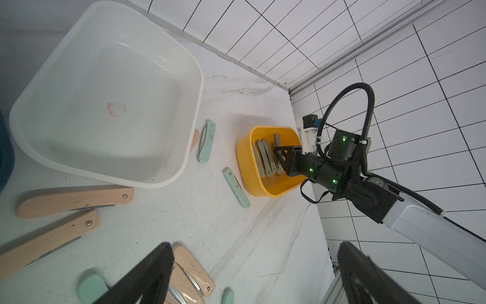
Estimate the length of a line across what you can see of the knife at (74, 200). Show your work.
Real size ≈ 2.0 cm
Opposite edges: (73, 191), (75, 209)
Size in pixels = √((75 − 73)² + (209 − 191)²) = 18 px
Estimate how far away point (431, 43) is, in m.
0.513
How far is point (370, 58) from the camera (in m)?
0.620
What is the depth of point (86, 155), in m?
0.223
